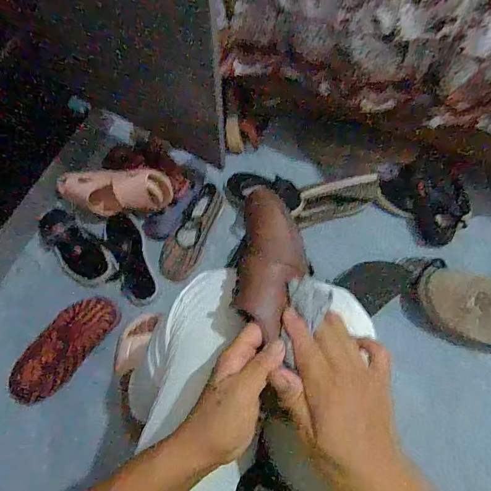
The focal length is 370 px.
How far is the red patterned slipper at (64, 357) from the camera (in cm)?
72.7
